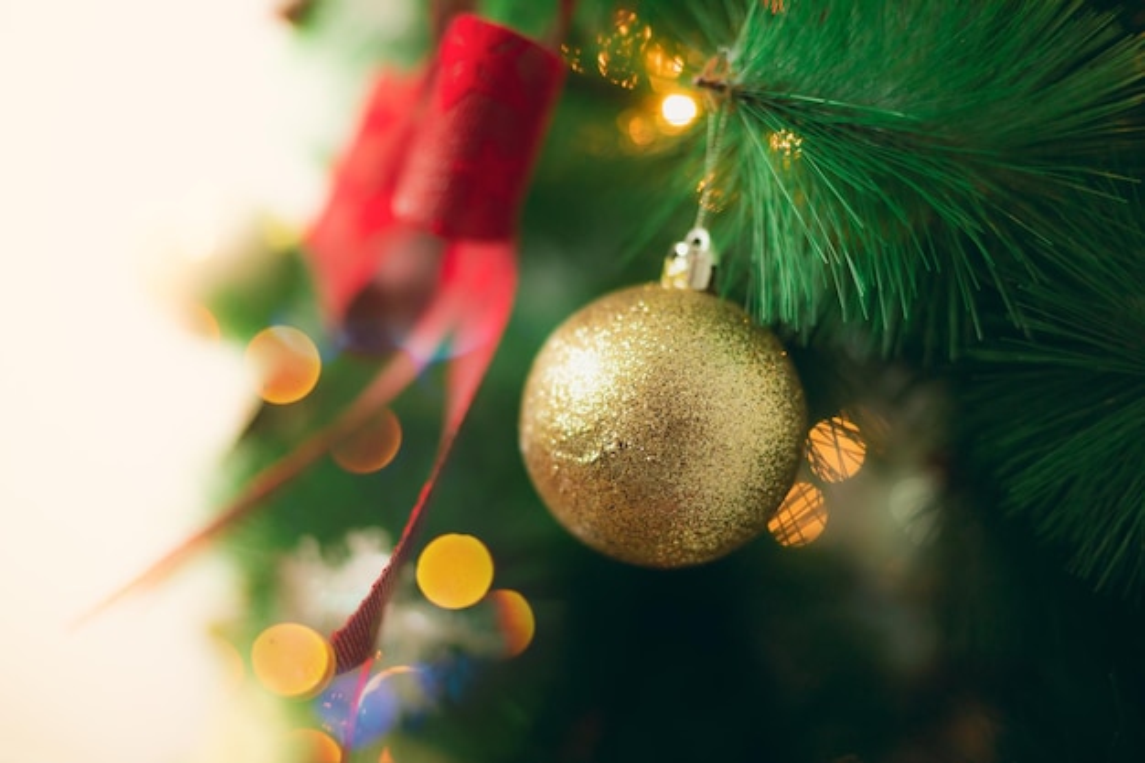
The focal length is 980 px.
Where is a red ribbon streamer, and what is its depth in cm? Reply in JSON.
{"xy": [394, 204], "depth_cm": 25.3}
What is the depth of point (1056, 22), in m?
0.178
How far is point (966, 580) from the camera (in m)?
0.242
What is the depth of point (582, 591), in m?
0.288
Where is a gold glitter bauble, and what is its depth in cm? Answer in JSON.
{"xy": [663, 427], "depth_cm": 19.5}
